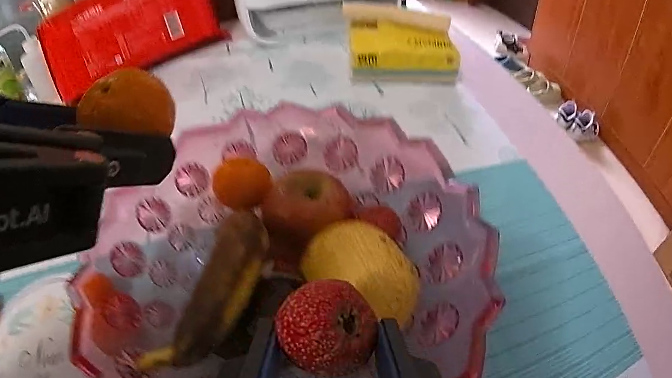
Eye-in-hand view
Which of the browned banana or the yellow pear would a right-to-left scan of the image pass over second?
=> the browned banana
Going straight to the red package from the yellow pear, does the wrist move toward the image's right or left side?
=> left
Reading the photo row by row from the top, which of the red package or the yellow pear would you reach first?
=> the red package
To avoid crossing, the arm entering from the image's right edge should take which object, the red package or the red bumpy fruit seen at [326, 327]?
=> the red bumpy fruit
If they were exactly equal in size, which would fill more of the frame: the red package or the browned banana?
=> the browned banana
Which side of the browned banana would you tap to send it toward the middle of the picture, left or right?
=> left
